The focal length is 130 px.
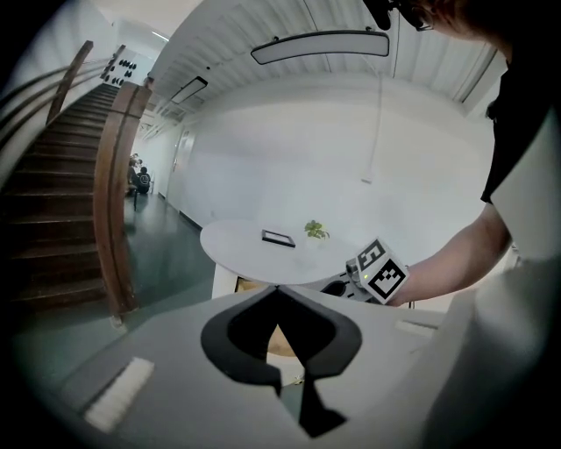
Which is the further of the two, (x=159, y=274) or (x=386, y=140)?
(x=159, y=274)

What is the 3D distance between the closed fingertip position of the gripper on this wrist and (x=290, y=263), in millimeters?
349

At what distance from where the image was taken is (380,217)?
3.120 ft

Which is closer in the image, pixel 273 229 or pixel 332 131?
pixel 273 229

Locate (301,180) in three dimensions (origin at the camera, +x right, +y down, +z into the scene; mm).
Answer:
(223, -422, 1265)

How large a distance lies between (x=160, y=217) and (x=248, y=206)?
1940 millimetres

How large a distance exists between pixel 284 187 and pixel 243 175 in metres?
0.615

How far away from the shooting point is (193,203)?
2219mm

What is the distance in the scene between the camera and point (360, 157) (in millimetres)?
995

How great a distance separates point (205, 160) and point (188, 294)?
207.0cm

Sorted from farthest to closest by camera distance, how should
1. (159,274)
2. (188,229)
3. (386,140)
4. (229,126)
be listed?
(188,229), (229,126), (159,274), (386,140)

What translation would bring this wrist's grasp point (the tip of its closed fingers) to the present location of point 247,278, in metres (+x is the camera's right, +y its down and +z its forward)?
(-0.086, 0.087, 0.204)

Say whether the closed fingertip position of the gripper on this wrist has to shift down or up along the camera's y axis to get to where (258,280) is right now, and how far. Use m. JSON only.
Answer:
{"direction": "down", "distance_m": 0.091}

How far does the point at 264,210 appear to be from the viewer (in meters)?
1.480

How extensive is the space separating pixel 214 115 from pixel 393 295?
10.210 feet

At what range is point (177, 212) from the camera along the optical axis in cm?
254.5

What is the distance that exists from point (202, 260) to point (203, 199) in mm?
1083

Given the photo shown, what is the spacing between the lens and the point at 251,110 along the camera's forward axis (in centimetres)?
152.7

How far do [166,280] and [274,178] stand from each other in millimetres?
1499

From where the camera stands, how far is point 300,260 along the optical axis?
0.487 metres

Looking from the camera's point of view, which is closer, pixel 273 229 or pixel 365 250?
pixel 365 250

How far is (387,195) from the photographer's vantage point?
91.8 cm

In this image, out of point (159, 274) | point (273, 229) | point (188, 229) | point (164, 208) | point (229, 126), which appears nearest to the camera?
point (273, 229)

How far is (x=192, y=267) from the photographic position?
4.141ft

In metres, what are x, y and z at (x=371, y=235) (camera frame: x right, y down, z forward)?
(0.791, 0.109, 0.995)

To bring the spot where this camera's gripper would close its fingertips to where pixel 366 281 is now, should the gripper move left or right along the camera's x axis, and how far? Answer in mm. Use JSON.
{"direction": "right", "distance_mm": 125}

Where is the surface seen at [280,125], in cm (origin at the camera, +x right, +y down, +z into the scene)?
(2.8, -112.4, 133.4)
